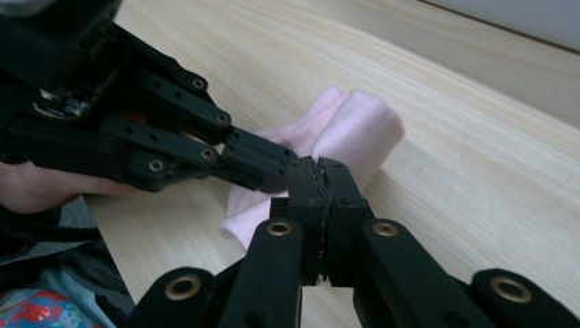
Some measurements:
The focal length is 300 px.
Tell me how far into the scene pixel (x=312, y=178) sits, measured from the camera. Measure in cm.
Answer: Its depth is about 8.8 cm.
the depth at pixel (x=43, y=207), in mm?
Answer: It's about 159 mm away.
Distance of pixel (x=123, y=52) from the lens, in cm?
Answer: Pixel (x=123, y=52) sits about 13.3 cm away.
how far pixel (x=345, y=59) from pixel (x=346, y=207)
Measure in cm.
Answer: About 16.5 cm, straight-line.
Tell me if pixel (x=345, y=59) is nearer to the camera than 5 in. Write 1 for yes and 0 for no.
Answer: 0
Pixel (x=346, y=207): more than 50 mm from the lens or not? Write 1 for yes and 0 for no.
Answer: 1
